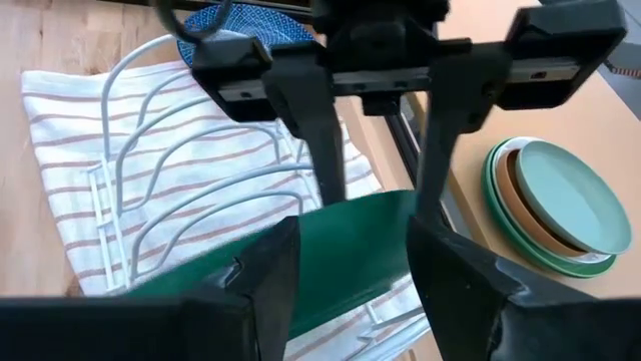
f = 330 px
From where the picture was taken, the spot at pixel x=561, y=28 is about 5.1in away.
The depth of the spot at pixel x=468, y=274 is 2.7in.
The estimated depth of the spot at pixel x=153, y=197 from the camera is 14.5in.
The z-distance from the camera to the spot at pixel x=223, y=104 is 7.2in.
